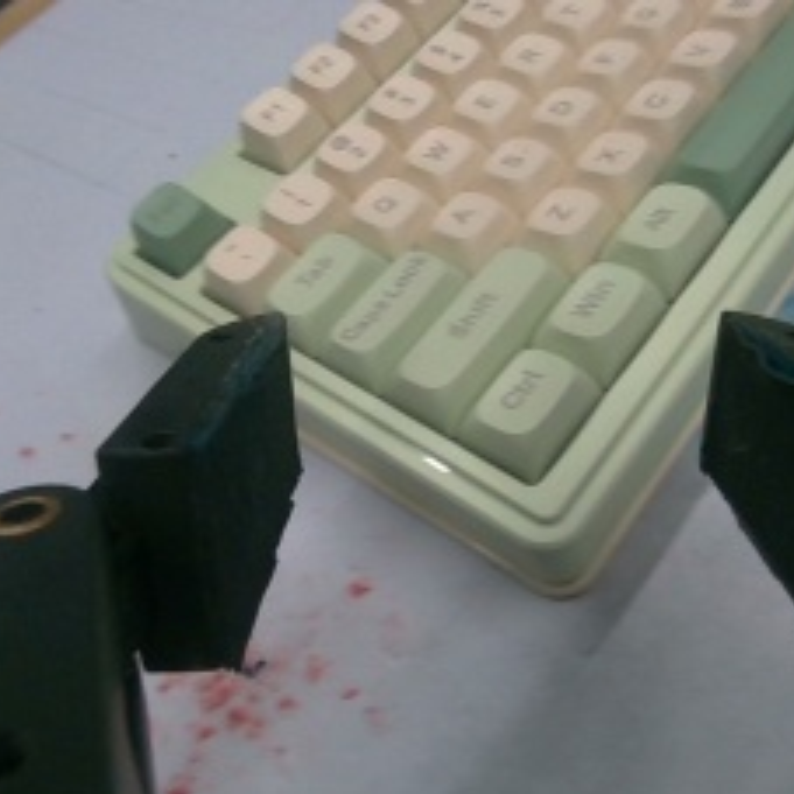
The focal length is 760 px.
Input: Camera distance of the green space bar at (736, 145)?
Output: 15.6 cm, roughly.
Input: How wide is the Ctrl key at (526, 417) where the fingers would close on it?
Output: Just about 1.6 cm.
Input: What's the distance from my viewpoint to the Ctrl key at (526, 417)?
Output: Approximately 13.3 cm.
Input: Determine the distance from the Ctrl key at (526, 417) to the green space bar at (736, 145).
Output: Somewhere around 7.6 cm.
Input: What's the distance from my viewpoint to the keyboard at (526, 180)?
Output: Roughly 16.3 cm.
